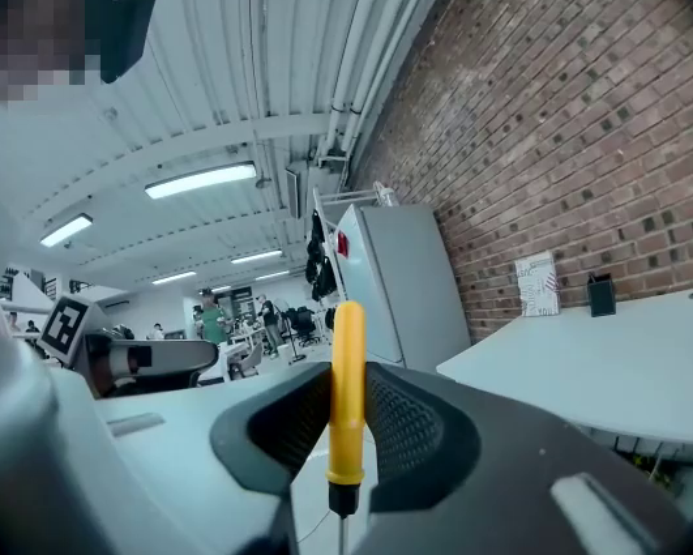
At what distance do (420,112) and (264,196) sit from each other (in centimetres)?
270.8

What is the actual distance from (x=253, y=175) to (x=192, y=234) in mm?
2425

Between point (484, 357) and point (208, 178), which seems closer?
point (484, 357)

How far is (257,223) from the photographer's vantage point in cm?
349.4

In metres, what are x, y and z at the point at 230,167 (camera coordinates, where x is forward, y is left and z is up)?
(1.636, 1.162, 1.082)

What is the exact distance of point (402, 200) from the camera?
1575mm

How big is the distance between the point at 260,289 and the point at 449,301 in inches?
166.71

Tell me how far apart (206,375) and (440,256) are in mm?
2655

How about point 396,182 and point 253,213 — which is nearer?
point 396,182

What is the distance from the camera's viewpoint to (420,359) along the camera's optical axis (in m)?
0.976

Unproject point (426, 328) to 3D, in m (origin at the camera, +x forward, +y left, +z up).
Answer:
(1.016, -0.434, -0.281)

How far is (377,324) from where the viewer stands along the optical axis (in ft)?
3.441

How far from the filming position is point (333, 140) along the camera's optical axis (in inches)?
65.46

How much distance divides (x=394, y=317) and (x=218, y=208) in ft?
11.113

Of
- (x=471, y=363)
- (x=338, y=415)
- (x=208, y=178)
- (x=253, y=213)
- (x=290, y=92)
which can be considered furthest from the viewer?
(x=253, y=213)

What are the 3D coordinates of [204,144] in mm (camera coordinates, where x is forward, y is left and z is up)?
(1451, 1405, 1292)

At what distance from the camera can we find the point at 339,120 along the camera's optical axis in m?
1.529

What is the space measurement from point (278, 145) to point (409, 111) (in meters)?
1.593

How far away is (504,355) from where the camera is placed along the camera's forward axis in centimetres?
51.7

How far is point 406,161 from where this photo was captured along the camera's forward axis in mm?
1374

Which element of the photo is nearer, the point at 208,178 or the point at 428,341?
the point at 428,341

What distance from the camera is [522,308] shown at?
2.337 ft

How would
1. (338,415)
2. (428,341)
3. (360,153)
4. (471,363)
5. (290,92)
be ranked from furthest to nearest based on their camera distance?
1. (360,153)
2. (290,92)
3. (428,341)
4. (471,363)
5. (338,415)
